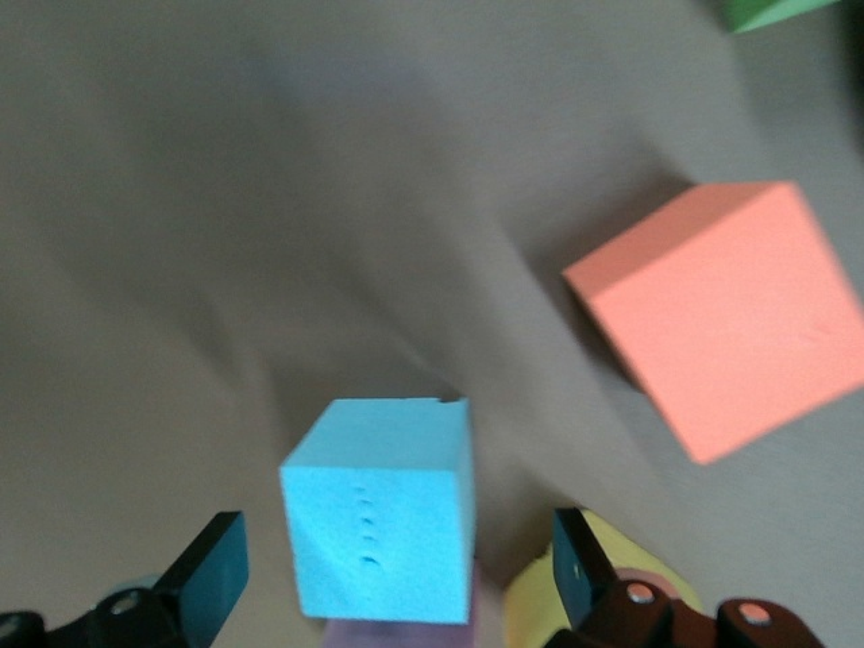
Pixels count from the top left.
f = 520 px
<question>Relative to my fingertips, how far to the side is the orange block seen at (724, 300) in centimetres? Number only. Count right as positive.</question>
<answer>9.0</answer>
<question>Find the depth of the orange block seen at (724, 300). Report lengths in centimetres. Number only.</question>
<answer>14.2</answer>
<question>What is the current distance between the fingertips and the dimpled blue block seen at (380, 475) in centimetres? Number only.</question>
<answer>1.4</answer>
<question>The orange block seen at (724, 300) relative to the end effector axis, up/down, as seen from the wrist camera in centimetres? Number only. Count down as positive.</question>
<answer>-6.9</answer>
